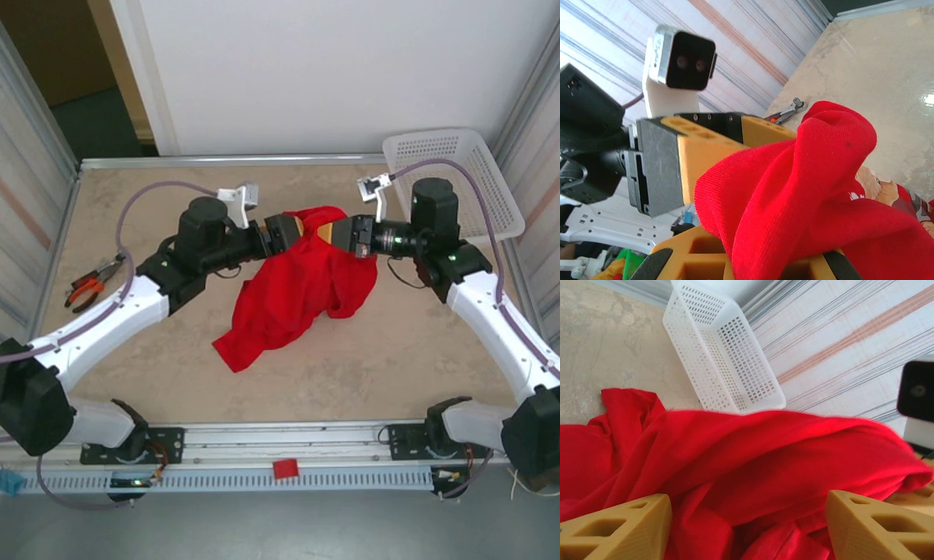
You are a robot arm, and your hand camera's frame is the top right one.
Find the distance between the cloth at <823, 192> and the camera. Round it. Answer: Roughly 6 centimetres
Under 70 centimetres from the camera, the point at <894, 104>? Answer: Yes
Camera distance of the point at <570, 237>? Round it. Answer: Roughly 41 centimetres
